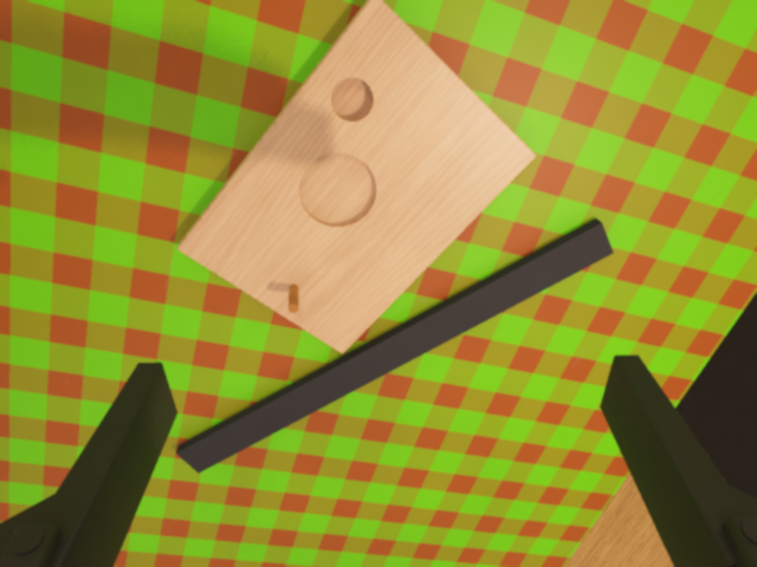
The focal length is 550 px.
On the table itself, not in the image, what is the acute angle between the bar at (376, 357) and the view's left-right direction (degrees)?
30

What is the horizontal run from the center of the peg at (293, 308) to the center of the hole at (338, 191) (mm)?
51

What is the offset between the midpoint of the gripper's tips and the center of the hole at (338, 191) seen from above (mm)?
7

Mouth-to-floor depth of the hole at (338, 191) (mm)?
4

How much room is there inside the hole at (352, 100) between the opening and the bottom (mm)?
6

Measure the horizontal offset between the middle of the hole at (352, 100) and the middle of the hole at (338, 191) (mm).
38

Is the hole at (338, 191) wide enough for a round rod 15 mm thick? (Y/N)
Y.

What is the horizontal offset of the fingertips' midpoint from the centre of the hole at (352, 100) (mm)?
43

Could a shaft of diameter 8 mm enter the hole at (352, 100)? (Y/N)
Y.

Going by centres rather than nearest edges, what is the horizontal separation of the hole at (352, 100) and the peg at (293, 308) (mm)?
87

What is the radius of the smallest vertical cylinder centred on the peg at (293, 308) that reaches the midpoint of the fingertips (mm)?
48

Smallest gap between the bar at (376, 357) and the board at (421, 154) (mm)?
6

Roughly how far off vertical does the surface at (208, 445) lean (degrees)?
90

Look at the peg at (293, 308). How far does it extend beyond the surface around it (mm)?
18

